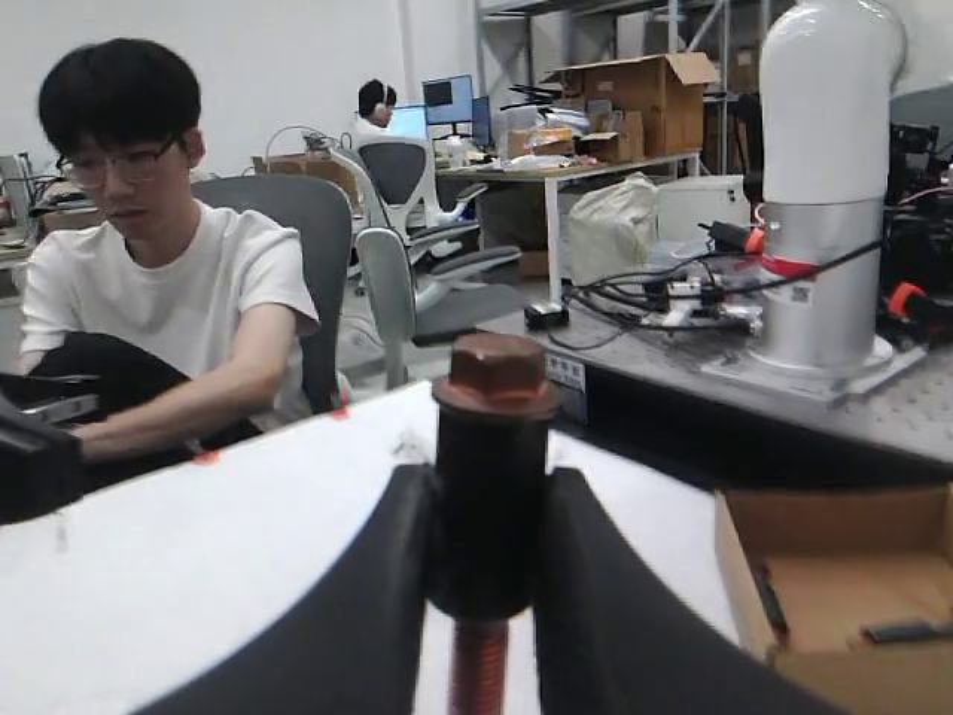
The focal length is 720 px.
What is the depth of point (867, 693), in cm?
35.6
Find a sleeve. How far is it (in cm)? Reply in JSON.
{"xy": [54, 319], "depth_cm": 92.4}
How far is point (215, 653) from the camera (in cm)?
46.1
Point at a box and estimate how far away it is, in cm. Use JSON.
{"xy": [855, 562], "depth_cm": 48.0}
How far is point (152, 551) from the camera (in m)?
0.580
